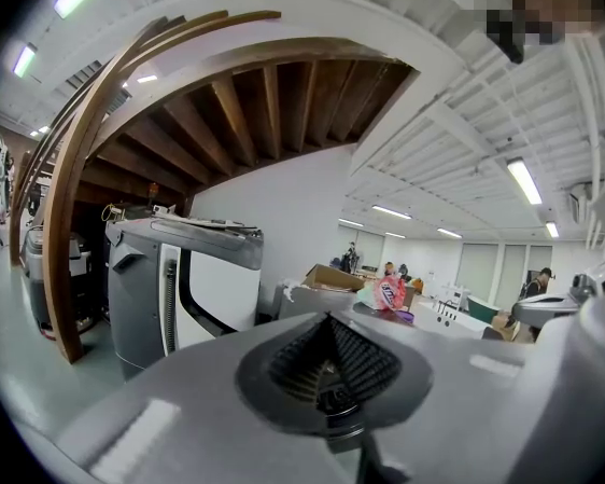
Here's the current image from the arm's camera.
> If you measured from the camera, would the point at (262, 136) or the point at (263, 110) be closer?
The point at (263, 110)
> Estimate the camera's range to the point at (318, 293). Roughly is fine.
About 3 feet
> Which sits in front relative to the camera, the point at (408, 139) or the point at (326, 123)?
The point at (326, 123)
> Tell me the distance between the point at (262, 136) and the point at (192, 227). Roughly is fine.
About 4 feet
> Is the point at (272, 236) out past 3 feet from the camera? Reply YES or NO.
YES
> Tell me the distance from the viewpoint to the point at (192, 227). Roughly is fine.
About 2 feet
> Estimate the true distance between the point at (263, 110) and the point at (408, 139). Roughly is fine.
About 6 feet
